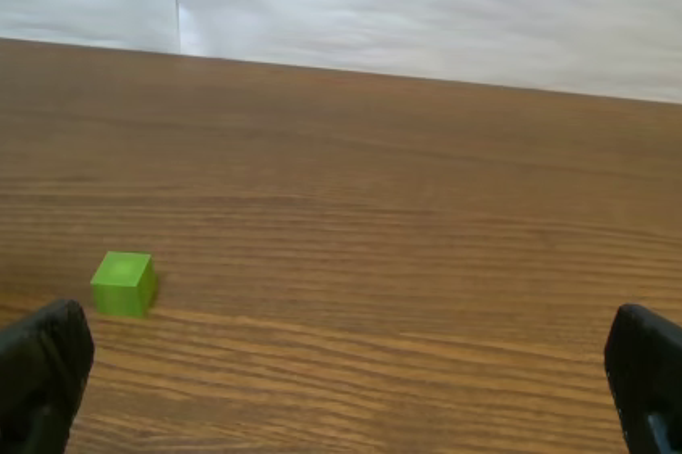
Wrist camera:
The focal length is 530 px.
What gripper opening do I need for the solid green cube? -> 3.4 cm
